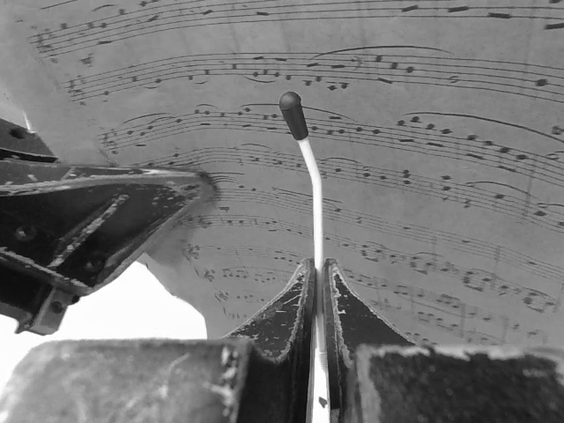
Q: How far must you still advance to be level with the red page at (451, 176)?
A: 21 mm
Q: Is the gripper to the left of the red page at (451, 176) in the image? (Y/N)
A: Y
